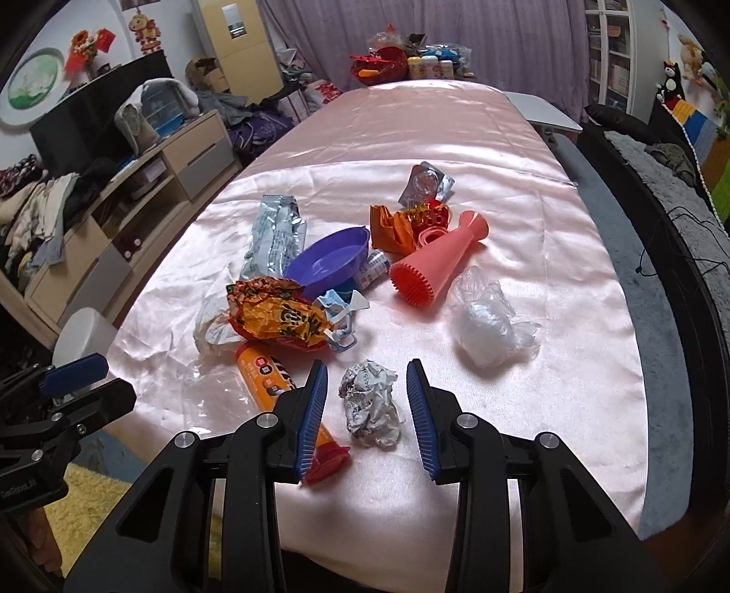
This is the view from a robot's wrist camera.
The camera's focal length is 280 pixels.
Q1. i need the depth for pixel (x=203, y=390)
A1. 187 mm

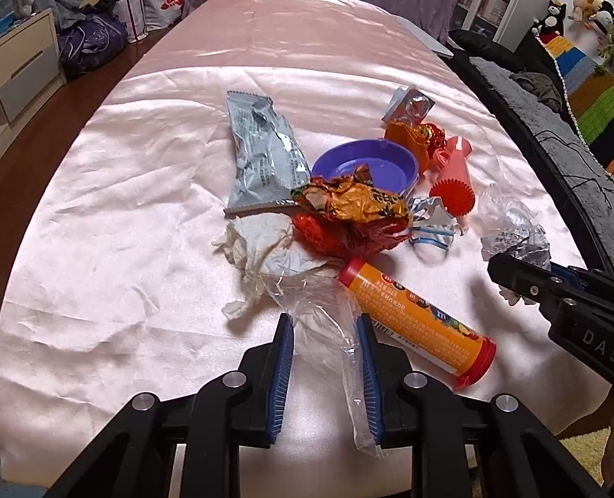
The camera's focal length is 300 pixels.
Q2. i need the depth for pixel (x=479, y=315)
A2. 181 mm

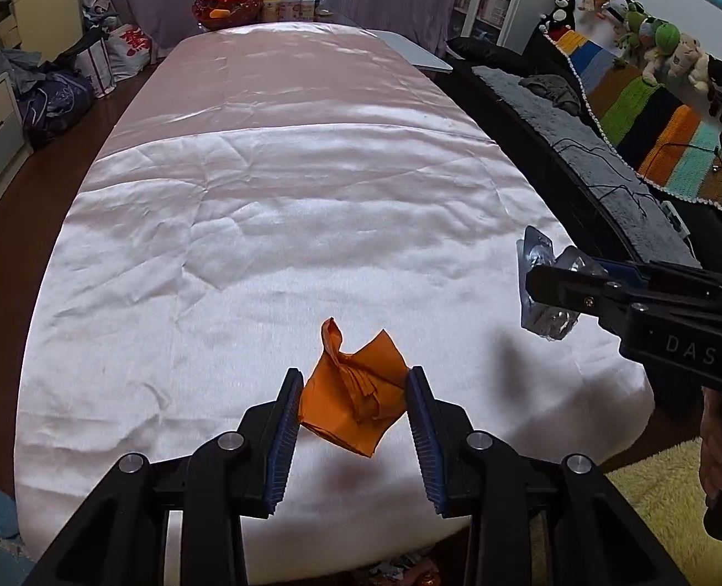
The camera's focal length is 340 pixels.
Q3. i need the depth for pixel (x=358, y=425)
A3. 118 mm

